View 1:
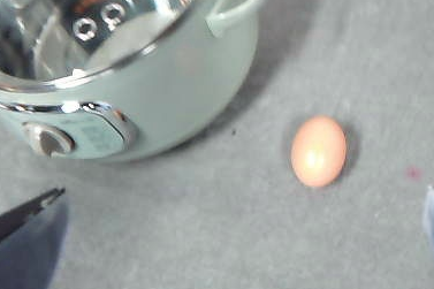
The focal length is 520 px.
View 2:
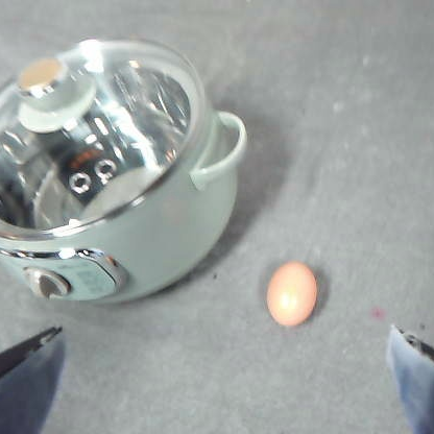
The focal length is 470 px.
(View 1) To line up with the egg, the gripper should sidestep right.
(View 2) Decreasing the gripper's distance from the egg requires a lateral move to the right.
